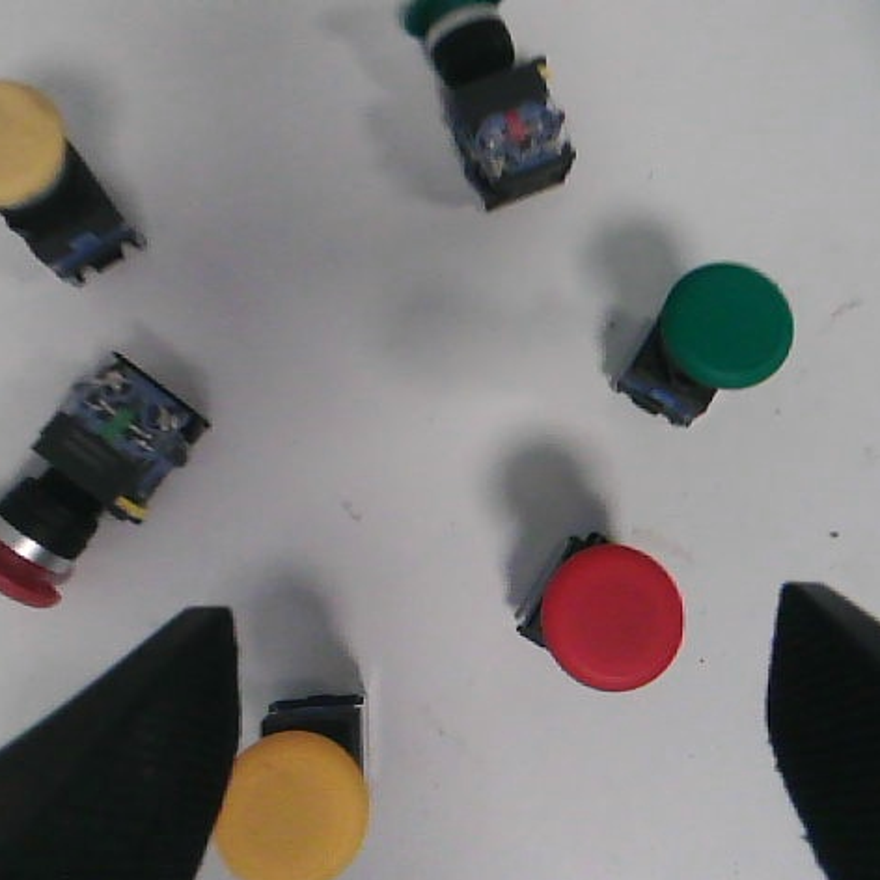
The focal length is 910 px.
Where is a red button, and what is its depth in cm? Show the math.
Location: (612, 610)
Edges: (548, 585), (676, 650)
Size in pixels = sqrt((676 - 548)^2 + (650 - 585)^2) = 144 px
True size ≈ 3.9 cm
Depth = focal length * true size / size in pixels = 910 * 3.9 / 144 = 24.6 cm
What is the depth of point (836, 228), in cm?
34.9
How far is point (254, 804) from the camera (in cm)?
22.8
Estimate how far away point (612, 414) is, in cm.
32.9
